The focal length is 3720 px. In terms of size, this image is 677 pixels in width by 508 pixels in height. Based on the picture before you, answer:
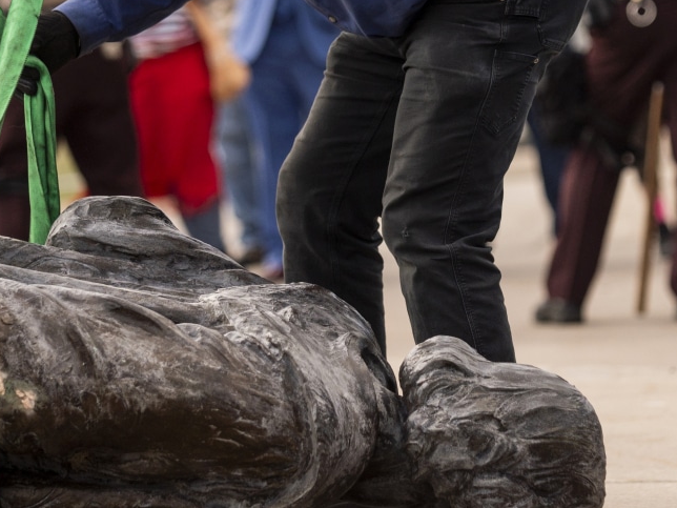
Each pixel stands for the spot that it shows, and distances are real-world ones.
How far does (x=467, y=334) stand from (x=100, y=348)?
1.50 metres

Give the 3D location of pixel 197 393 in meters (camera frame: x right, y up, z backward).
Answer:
(-0.20, -0.20, -5.38)

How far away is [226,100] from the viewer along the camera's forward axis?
57.6 ft

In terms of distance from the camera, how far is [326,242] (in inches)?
285

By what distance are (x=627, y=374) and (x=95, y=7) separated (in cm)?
450

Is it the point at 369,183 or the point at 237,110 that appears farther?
the point at 237,110

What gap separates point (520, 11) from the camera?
673cm

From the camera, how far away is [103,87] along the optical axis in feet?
42.8

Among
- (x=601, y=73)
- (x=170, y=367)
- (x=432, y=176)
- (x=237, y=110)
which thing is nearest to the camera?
(x=170, y=367)

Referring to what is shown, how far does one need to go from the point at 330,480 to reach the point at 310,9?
11025mm

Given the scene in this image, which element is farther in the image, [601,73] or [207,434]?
[601,73]

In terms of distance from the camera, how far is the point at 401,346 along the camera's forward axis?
14.0 m

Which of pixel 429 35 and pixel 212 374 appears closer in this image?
pixel 212 374

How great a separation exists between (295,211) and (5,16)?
1100 millimetres

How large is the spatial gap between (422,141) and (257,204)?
13.5 meters

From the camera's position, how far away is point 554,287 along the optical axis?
15.4 meters

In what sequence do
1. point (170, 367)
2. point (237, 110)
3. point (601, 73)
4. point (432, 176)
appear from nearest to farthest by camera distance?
point (170, 367)
point (432, 176)
point (601, 73)
point (237, 110)

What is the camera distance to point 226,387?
17.8 ft

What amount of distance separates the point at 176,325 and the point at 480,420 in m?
0.56

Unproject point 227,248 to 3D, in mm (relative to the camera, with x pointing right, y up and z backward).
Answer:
(-637, 30, -21372)

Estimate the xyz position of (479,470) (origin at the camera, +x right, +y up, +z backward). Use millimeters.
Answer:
(220, -336, -5771)

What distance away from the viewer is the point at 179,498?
5.59 metres

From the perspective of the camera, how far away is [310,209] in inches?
283
